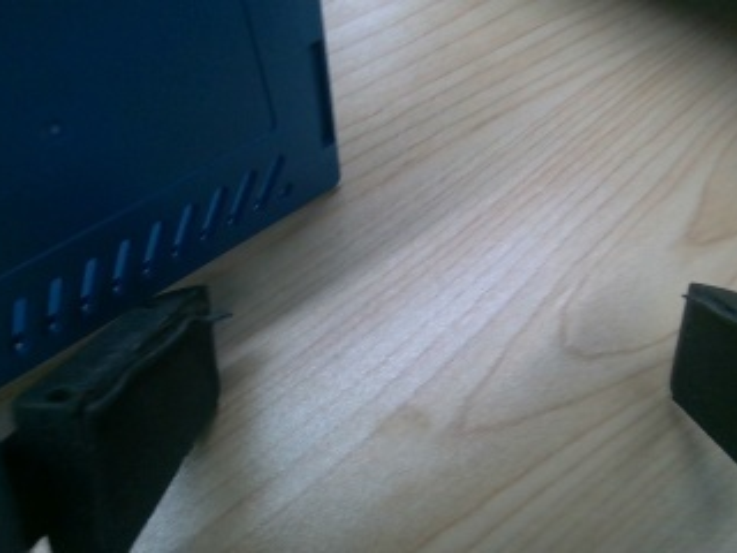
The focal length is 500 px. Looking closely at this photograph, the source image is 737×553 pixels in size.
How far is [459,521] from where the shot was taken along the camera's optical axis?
86 mm

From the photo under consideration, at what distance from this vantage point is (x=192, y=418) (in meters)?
0.079

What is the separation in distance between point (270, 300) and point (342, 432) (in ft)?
0.101

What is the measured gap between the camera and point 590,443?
91 mm

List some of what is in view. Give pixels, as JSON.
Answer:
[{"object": "rack", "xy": [95, 148]}]

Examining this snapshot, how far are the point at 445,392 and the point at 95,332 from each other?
6.8cm

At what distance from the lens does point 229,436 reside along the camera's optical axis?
3.63 inches

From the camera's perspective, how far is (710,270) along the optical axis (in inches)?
4.23

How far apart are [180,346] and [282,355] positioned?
2.6 cm

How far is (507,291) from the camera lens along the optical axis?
10.5 cm

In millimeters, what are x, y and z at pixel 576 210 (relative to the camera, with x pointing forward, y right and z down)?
(115, 49, -15)

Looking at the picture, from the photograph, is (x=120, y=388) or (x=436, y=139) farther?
(x=436, y=139)

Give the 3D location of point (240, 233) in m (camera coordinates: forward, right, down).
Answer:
(0.112, -0.028, -0.009)

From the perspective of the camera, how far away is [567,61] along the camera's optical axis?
0.138 meters

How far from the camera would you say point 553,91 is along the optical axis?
133 millimetres

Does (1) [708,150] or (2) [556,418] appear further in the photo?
(1) [708,150]

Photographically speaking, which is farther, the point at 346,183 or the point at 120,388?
the point at 346,183

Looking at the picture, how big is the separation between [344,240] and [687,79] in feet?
0.355
